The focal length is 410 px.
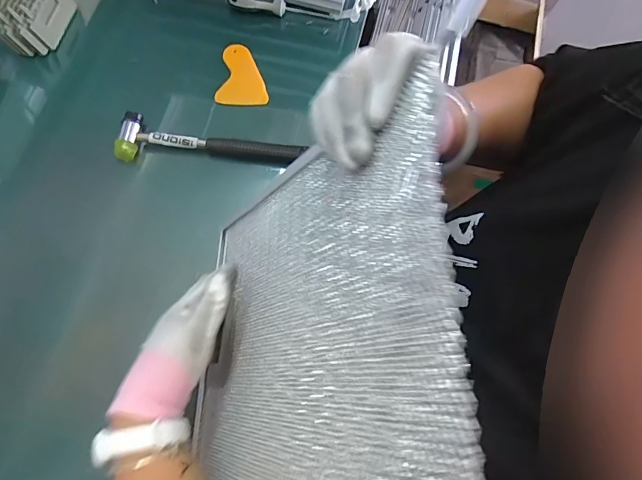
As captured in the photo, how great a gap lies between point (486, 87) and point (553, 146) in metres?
0.119

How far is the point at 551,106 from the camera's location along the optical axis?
348 millimetres

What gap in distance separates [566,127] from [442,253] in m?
0.132

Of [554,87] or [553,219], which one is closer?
[553,219]

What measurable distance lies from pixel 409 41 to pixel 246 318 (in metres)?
0.293

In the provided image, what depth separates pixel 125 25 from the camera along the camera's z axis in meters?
0.701

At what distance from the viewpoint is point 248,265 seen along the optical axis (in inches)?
16.35

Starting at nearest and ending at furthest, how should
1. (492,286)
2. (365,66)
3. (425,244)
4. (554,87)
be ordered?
(365,66) < (492,286) < (425,244) < (554,87)

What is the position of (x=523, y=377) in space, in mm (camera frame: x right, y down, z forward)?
(126, 86, 258)

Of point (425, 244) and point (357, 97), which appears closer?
point (357, 97)

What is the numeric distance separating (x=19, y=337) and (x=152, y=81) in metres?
0.601

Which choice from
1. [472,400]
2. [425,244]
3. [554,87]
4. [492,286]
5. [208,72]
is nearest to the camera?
[472,400]

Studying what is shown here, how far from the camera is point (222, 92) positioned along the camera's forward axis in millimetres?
562

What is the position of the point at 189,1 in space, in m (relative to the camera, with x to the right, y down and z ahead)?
(-0.210, -0.379, 0.657)

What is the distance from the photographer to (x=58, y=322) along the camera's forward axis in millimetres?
902

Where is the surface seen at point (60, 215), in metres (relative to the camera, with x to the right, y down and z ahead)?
(-0.543, -0.051, 0.861)

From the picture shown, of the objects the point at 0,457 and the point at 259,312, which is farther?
the point at 0,457

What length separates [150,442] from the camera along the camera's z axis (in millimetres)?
303

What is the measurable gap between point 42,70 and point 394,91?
59.9 cm

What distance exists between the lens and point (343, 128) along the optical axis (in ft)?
0.822

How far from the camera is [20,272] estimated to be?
0.856m

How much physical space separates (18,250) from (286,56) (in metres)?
0.667

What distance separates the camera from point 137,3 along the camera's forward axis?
666 millimetres
